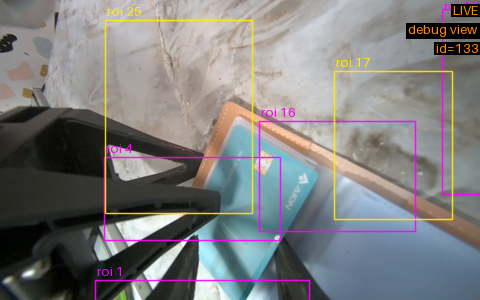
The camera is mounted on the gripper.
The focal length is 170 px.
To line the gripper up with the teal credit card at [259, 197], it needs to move 14 mm to the right.
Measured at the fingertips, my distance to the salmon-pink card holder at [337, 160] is 69 mm.
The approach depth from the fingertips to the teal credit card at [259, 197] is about 10 mm.
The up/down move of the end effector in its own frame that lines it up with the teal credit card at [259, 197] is 23 mm up.
